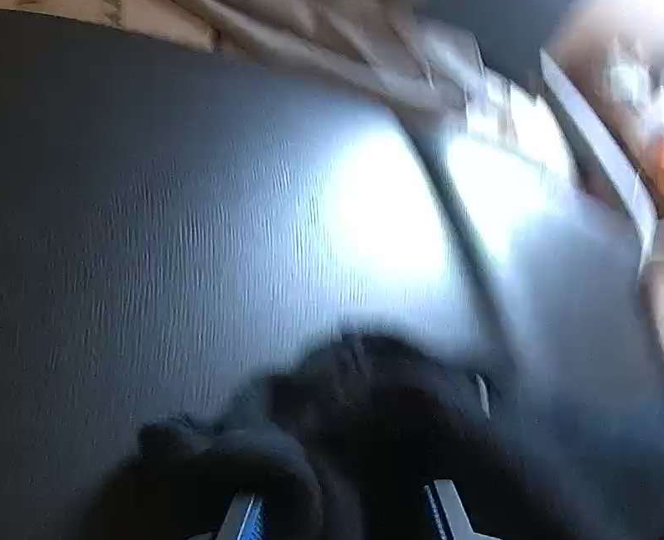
- range to the surface at [478, 321]: 265 mm
- range to the surface at [429, 323]: 239 mm
- range to the surface at [120, 204]: 182 mm
- range to the surface at [297, 245]: 221 mm
- range to the surface at [432, 187]: 321 mm
- range to the surface at [327, 244]: 232 mm
